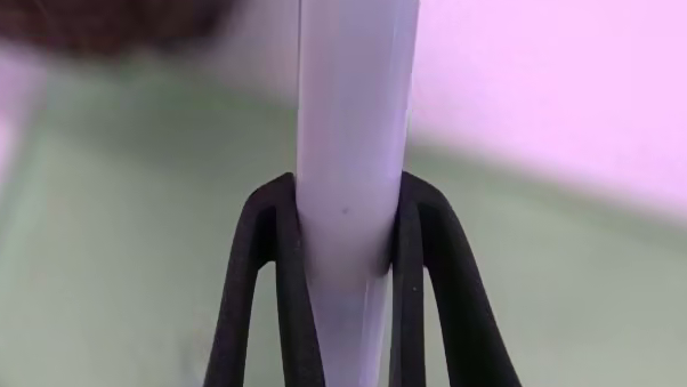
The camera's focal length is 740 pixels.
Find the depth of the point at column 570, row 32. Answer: 292mm
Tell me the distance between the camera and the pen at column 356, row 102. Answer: 100mm
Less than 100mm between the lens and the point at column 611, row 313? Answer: no
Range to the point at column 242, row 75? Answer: 294mm
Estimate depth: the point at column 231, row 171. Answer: 288mm
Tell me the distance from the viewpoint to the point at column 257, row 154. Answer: 289mm
